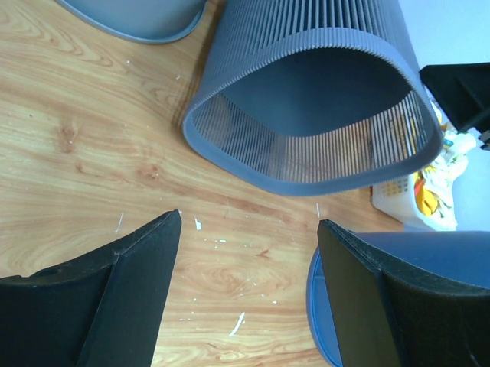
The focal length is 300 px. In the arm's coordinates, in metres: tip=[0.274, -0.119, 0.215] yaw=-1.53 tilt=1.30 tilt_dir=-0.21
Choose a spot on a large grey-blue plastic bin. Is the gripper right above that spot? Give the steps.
Large grey-blue plastic bin: pixel (126, 21)
Going straight down, the gripper lands at: (111, 252)
Offset right in the picture ≈ -0.039 m, after correcting for the viewing angle (in raw pixels, the point is right of the landing spot)
Offset up in the picture ≈ 0.242 m
Picture right, in the arm's axes = (cos(yaw), sin(yaw)) = (cos(-1.53), sin(-1.53)) = (0.041, -0.999)
Picture up, in the arm's axes = (-sin(yaw), cos(yaw)) = (0.999, 0.041)
Move = offset right · picture right + offset up · picture up = -0.039 · (0.041, -0.999) + 0.242 · (0.999, 0.041) = (0.240, 0.049) m
New position = tip + move = (0.274, -0.119) + (0.240, 0.049) = (0.514, -0.070) m
Length of the move = √(0.240² + 0.049²) = 0.245 m
Lined up (within 0.02 m)? 0.245 ≥ 0.02, so no
